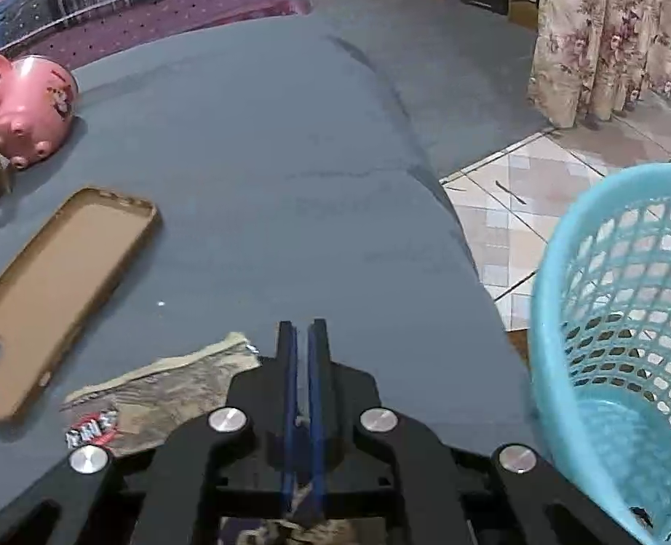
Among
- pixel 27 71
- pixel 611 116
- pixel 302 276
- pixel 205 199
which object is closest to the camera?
pixel 302 276

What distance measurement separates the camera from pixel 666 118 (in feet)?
3.53

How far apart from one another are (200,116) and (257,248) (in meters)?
0.15

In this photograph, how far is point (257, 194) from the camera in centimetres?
24.2

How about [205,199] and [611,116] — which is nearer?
[205,199]

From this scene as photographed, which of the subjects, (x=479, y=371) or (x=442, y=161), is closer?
(x=479, y=371)

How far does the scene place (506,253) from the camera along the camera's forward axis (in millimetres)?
840

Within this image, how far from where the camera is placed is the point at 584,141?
3.383 ft

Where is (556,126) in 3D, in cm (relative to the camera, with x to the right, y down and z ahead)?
(58.5, -35.9, 102.5)

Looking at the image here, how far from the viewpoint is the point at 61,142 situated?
1.006 ft

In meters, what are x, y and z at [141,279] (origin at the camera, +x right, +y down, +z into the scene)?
(-0.096, 0.005, 0.210)

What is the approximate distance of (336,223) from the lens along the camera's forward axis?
222 mm

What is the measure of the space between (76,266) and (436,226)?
0.19 metres

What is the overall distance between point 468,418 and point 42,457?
0.17 meters

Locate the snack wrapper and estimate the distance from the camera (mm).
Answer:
(182, 386), 170 mm

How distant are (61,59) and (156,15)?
28.7 centimetres

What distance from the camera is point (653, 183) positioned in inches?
8.52

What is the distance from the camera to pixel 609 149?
1000mm
